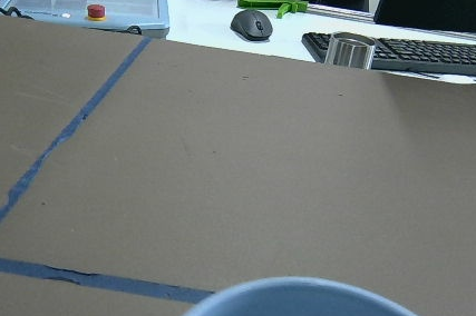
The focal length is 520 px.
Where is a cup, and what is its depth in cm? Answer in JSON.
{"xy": [350, 50], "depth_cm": 62.8}
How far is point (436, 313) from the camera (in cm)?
28.5
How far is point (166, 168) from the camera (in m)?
0.378
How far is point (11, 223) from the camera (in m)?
0.307
